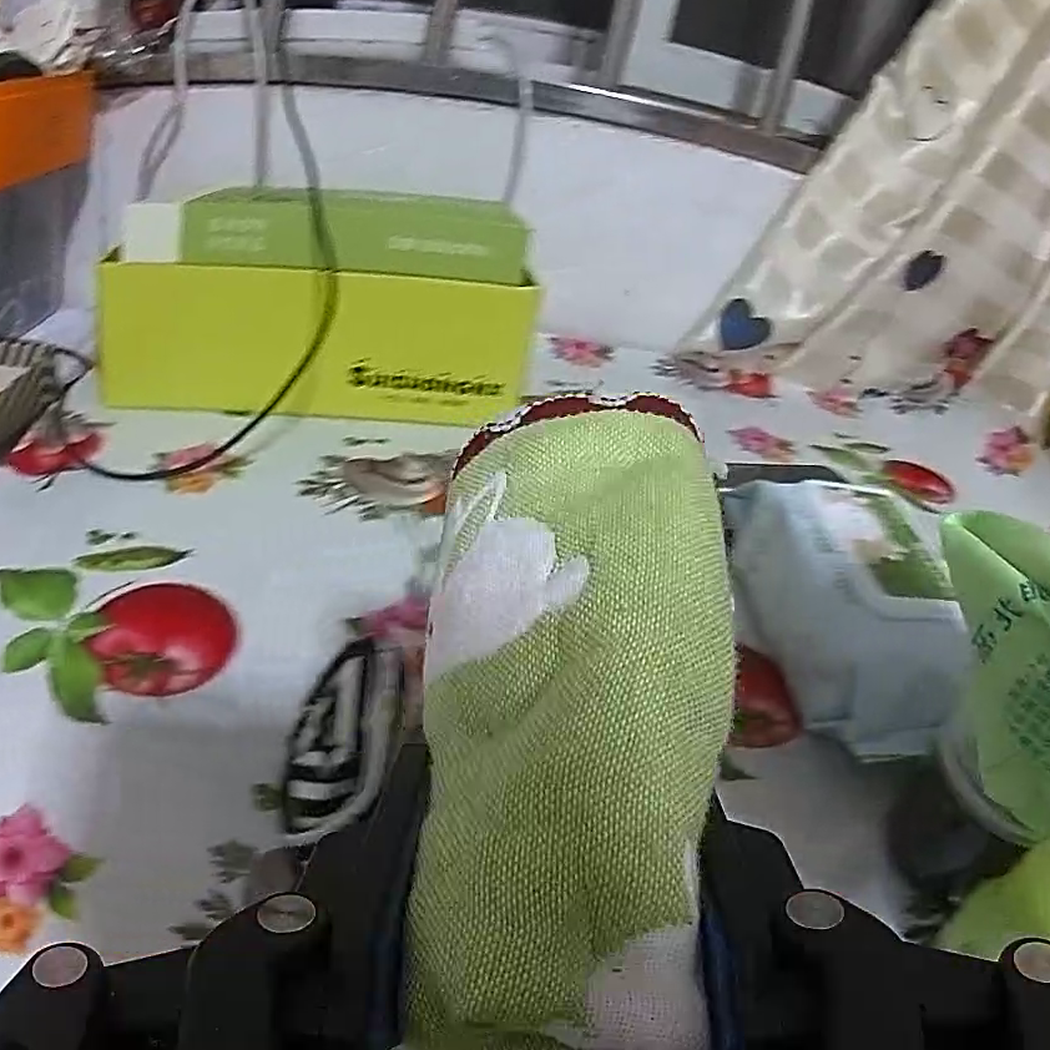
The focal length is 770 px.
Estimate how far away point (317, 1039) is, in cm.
6.4
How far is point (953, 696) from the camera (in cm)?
27.7
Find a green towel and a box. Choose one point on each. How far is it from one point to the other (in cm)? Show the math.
Green towel: pixel (582, 592), depth ≈ 10.3 cm
Box: pixel (187, 333), depth ≈ 40.6 cm
Gap across the image ≈ 25.8 cm
Depth gap = 40.6 - 10.3 = 30.3 cm
Straight-line distance = √(gap across the image² + depth gap²) = √(25.8² + 30.3²) = 39.8 cm
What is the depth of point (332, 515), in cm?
37.5
